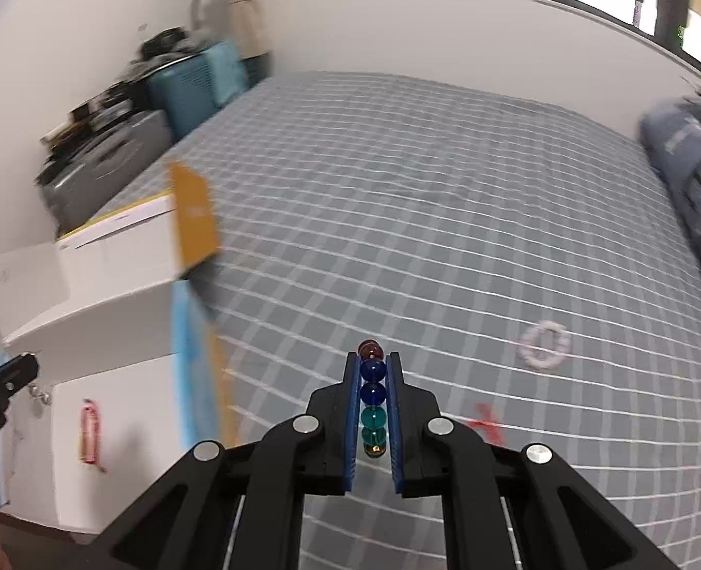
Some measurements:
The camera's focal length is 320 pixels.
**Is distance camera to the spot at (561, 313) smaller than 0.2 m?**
Nope.

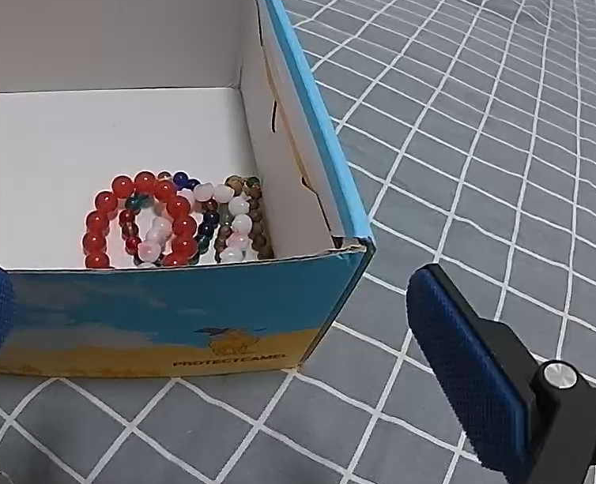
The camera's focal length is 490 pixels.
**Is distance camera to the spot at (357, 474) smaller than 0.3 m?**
Yep.

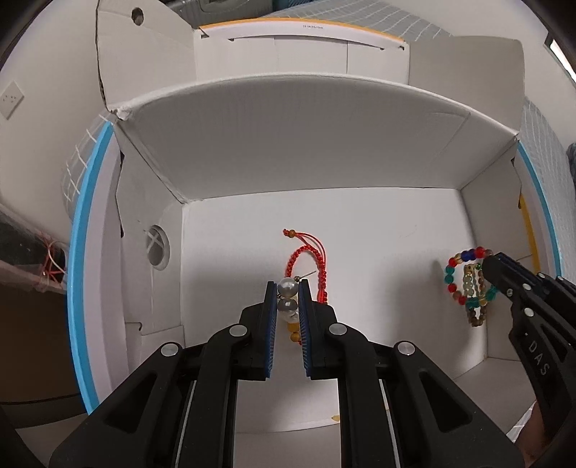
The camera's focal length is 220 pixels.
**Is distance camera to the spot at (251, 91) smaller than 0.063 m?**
Nope.

